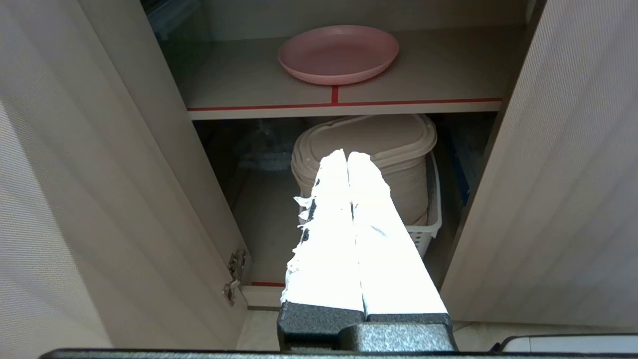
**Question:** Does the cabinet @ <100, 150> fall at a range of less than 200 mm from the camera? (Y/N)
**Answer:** N.

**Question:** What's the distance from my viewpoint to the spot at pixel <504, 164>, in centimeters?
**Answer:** 36.1 cm.

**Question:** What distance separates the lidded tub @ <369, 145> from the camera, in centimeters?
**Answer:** 53.6 cm.

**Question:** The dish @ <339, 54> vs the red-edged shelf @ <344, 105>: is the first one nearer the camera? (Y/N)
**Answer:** N.

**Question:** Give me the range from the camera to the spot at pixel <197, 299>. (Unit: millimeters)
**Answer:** 513 mm.

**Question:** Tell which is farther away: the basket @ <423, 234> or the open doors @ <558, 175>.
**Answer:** The basket.

